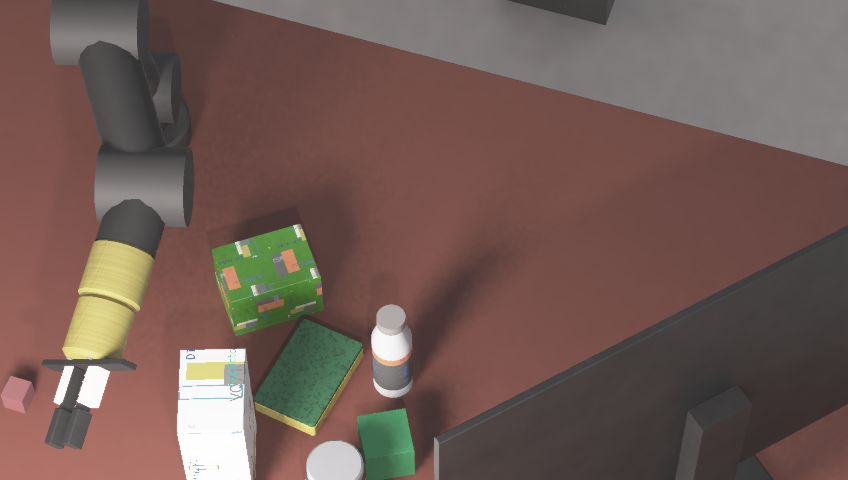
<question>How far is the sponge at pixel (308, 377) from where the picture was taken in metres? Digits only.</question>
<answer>2.37</answer>
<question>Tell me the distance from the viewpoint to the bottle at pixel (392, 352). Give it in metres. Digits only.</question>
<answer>2.31</answer>
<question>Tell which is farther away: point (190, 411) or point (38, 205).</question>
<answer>point (38, 205)</answer>
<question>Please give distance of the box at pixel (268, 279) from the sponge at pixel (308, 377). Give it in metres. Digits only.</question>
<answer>0.11</answer>
